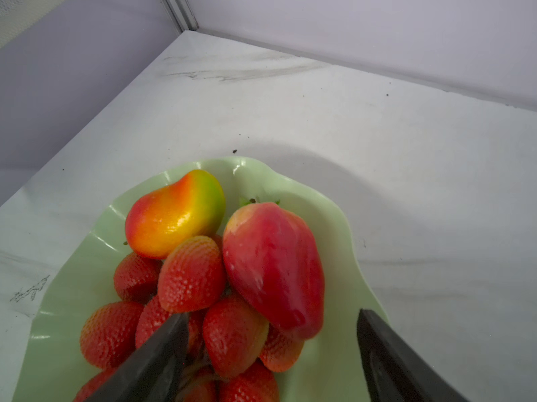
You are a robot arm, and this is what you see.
Operator: Which way should the mango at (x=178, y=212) slide to get farther from the centre of the photo, right or left?
Robot: left
Operator: After a horizontal flip of this frame, like a selfie preview, where would the mango appear: left or right?
Robot: right
